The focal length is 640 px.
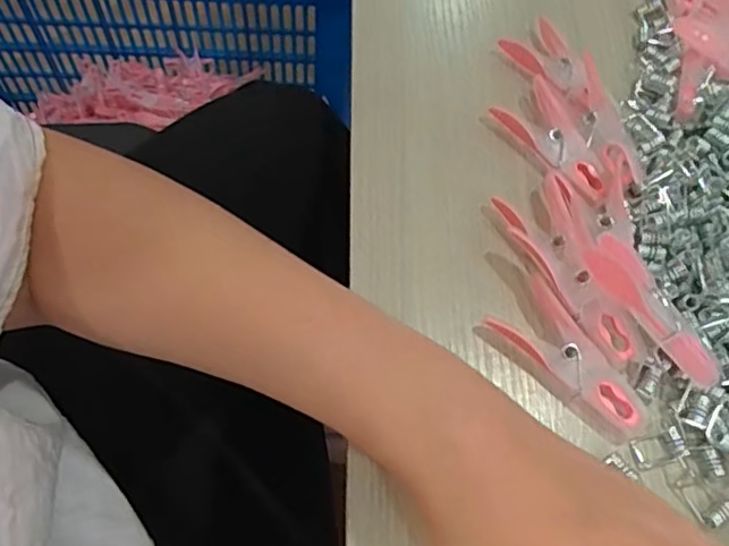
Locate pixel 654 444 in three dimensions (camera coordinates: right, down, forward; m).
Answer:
(0.129, 0.077, 0.288)

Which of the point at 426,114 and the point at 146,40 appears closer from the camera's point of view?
the point at 426,114

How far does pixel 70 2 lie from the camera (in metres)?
0.863

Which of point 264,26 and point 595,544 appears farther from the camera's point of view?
point 264,26

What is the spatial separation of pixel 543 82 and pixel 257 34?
2.401 feet

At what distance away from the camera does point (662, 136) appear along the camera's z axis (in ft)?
1.199

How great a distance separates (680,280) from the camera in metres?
0.319

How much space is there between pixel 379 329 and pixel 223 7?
82.3 centimetres

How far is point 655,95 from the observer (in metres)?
0.383

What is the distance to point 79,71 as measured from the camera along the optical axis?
0.998 m

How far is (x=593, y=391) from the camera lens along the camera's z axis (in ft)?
0.940

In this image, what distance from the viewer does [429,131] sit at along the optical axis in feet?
1.217

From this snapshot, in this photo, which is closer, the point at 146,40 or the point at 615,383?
the point at 615,383

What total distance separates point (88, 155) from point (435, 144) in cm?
18.6

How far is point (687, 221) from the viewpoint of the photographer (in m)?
0.330

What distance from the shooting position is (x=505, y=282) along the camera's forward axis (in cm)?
31.9

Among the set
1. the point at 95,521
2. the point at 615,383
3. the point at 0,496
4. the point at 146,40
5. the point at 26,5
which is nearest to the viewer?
the point at 0,496

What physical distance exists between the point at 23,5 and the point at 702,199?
876 millimetres

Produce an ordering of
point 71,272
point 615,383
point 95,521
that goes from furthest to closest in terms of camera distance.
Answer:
point 95,521, point 615,383, point 71,272

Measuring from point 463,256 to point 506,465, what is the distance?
0.443 feet

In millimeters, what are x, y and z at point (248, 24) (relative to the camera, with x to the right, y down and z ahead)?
(-177, -381, 971)

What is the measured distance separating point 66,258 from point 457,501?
180mm

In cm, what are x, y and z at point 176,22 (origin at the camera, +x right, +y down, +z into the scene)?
(-27.8, -37.0, 93.3)
